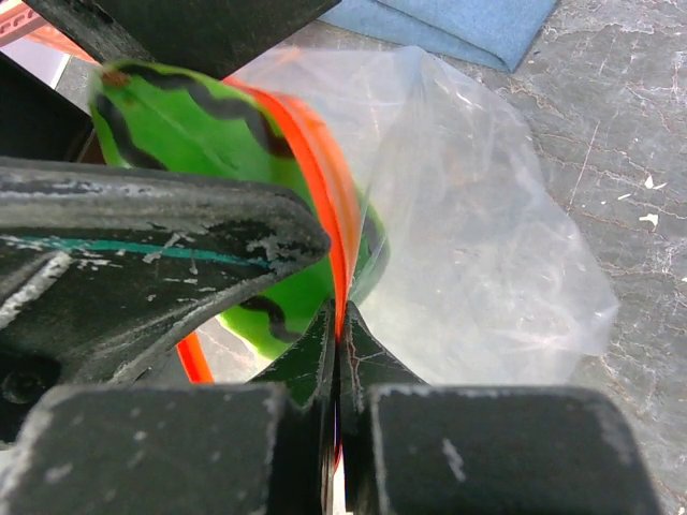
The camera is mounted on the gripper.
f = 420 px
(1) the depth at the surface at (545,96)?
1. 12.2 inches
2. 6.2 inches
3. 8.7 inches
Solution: 1. 12.2 inches
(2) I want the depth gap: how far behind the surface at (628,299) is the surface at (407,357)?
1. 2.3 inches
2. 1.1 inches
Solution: 1. 2.3 inches
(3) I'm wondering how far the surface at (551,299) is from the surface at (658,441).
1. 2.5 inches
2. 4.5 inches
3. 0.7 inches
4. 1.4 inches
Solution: 2. 4.5 inches
